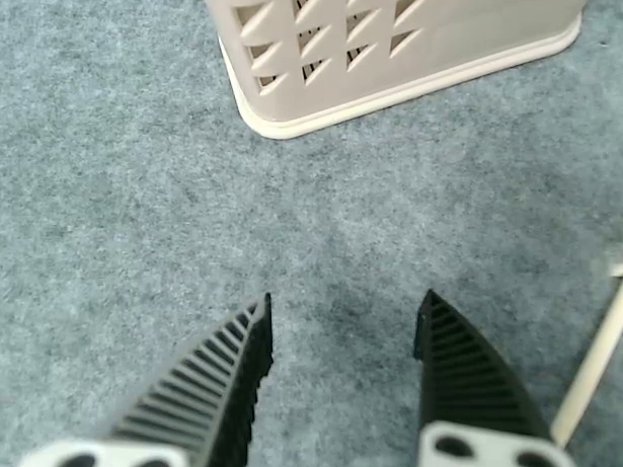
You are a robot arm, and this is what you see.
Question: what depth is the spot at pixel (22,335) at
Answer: 0.162 meters

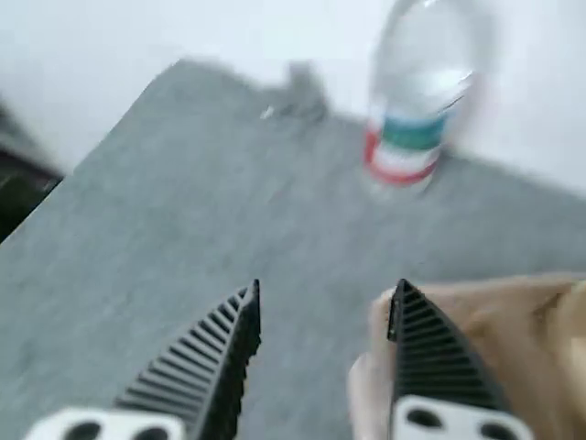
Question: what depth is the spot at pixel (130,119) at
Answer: 0.429 meters

